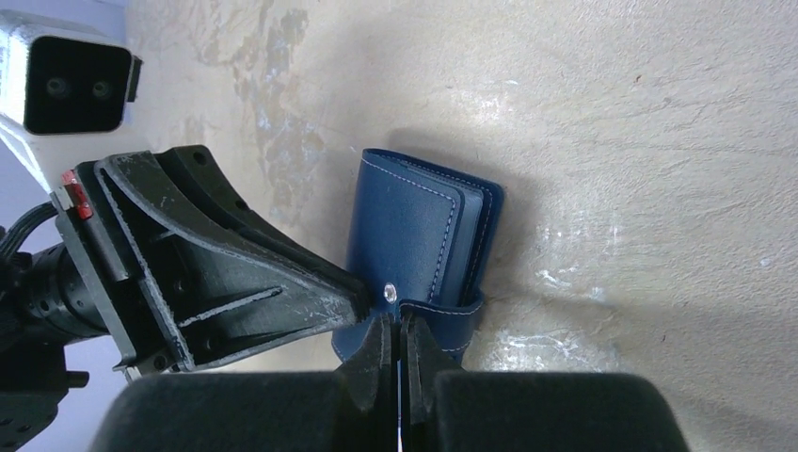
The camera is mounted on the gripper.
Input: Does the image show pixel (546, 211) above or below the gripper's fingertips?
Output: In the image, pixel (546, 211) is above the gripper's fingertips.
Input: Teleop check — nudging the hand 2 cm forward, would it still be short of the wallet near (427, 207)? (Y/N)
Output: Y
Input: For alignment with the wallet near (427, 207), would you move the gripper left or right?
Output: Easy: right.
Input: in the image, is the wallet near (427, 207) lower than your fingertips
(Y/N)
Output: N.
